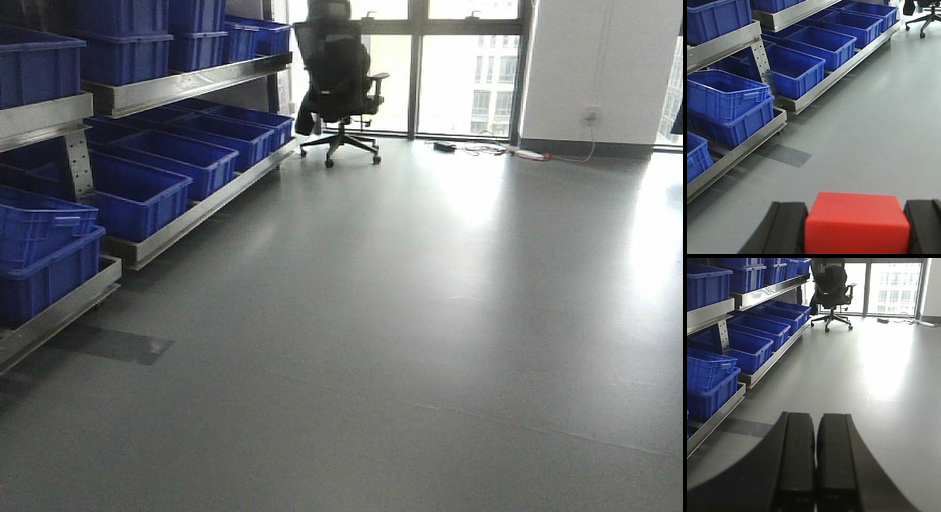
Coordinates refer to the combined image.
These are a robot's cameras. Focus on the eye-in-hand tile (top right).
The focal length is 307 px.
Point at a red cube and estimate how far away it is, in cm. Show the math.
Pixel: (855, 244)
Edge pixels: (804, 244), (908, 247)
Apparent size = sqrt((908 - 804)^2 + (247 - 244)^2) = 104 px
Actual size: about 3.3 cm
Distance = focal length * actual size / apparent size = 307 * 3.3 / 104 = 9.7 cm
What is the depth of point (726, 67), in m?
2.198
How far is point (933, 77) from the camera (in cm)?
253.3
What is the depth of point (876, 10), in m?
3.164
